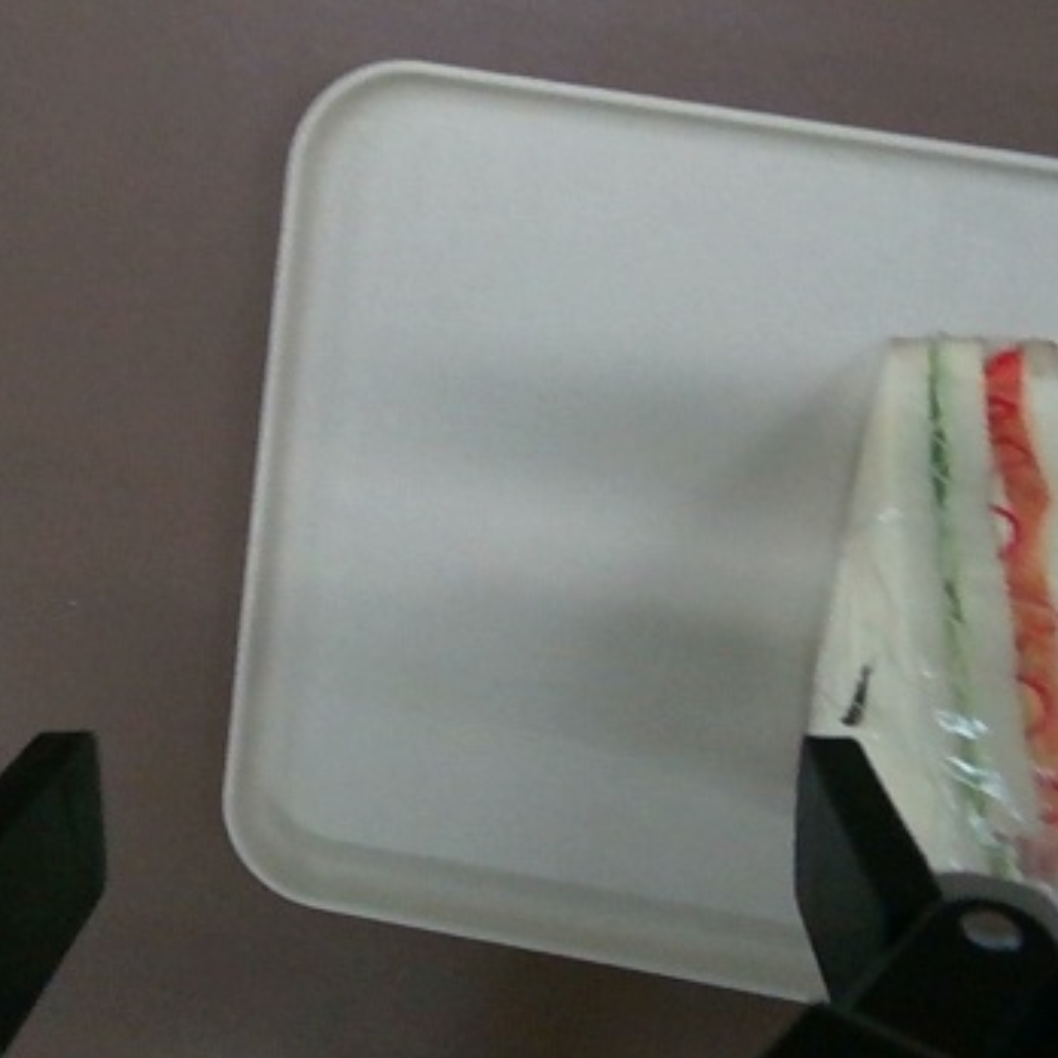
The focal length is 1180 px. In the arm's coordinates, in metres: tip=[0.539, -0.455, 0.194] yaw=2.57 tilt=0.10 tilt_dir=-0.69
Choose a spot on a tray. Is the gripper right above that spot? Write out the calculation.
Tray: pixel (582, 323)
Where the gripper would land: (563, 448)
Gap right in the picture ≈ 0.005 m
Gap up in the picture ≈ 0.038 m
Picture right, in the arm's axes = (cos(yaw), sin(yaw)) = (cos(2.57), sin(2.57)) = (-0.841, 0.541)
Picture up, in the arm's axes = (-sin(yaw), cos(yaw)) = (-0.541, -0.841)
Move = gap right × picture right + gap up × picture up = 0.005 × (-0.841, 0.541) + 0.038 × (-0.541, -0.841) = (-0.025, -0.029) m
Target = tip + move = (0.539, -0.455) + (-0.025, -0.029) = (0.514, -0.484) m
Length of the move = √((-0.025)² + (-0.029)²) = 0.038 m
Lined up (within 0.02 m)? 0.038 ≥ 0.02, so no
